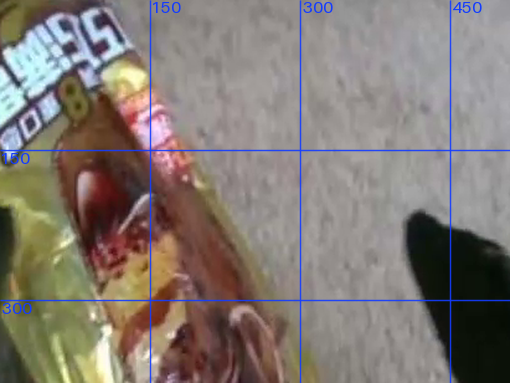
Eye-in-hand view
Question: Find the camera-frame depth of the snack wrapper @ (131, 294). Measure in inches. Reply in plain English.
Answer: Maybe 5.3 inches.

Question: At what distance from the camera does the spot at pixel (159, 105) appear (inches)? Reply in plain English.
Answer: 6.3 inches from the camera.

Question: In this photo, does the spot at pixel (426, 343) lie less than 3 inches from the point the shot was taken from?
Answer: No

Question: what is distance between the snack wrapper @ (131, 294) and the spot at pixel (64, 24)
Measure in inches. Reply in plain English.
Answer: They're about 2.5 inches apart.

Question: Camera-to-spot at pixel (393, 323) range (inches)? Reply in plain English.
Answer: 7.5 inches from the camera.

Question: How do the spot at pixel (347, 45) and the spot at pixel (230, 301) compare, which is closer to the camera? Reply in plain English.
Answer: Going with the spot at pixel (230, 301).

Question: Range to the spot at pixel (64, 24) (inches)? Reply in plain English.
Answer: 6.4 inches from the camera.

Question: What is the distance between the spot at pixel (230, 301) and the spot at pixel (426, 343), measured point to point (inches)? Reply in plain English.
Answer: Straight line: 3.0 inches.

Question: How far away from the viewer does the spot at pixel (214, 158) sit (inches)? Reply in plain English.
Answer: Looks like 7.3 inches.

